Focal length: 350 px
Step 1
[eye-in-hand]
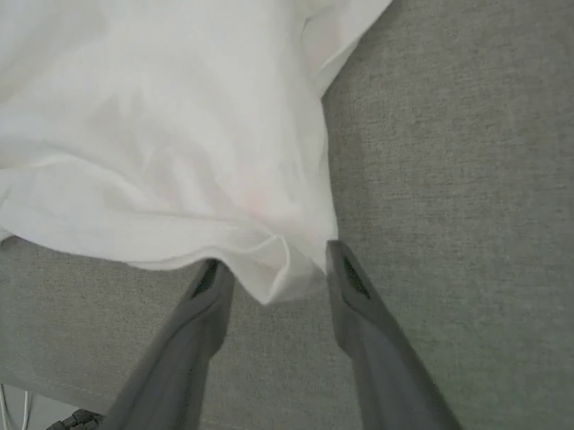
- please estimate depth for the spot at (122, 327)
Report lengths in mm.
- 174 mm
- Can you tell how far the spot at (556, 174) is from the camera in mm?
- 107 mm
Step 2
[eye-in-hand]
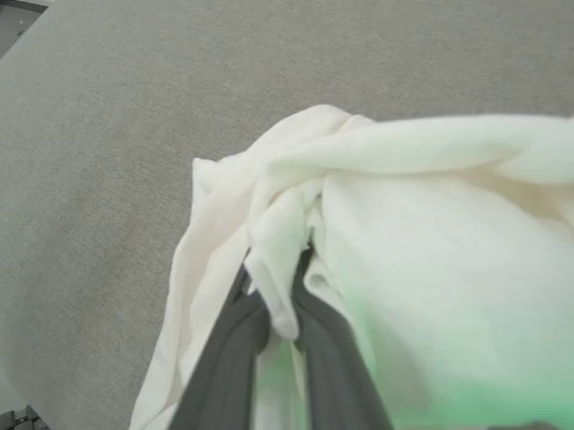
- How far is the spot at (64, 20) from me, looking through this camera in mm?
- 370 mm
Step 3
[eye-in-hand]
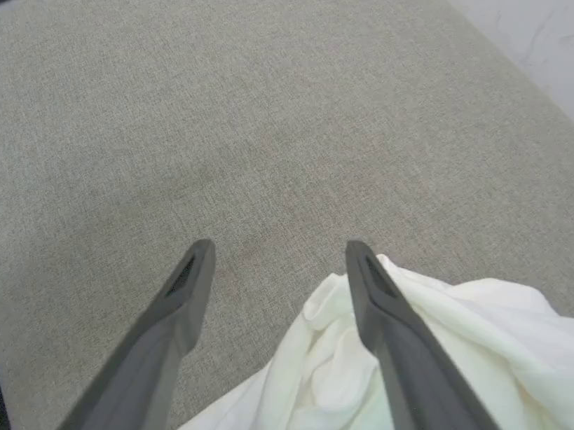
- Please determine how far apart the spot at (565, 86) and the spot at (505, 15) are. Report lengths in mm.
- 119 mm
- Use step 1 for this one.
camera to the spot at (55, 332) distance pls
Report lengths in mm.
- 196 mm
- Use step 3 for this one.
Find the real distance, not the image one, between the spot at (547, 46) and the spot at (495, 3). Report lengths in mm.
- 90 mm
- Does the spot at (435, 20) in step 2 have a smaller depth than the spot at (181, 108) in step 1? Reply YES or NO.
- NO
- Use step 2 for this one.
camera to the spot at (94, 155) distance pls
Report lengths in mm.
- 269 mm
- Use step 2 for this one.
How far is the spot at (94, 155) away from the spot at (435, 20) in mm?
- 276 mm
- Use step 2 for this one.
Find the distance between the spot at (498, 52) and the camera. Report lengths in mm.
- 223 mm
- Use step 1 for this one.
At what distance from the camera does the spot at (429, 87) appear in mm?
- 127 mm
